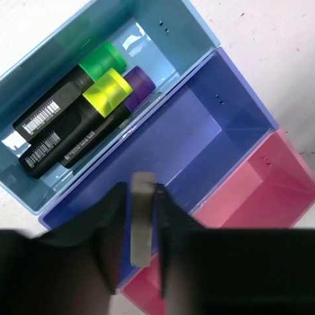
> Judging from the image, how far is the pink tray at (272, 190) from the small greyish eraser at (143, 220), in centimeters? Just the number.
17.7
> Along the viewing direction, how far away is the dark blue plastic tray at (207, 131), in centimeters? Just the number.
25.7
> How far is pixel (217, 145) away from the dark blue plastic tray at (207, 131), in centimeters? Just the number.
2.1
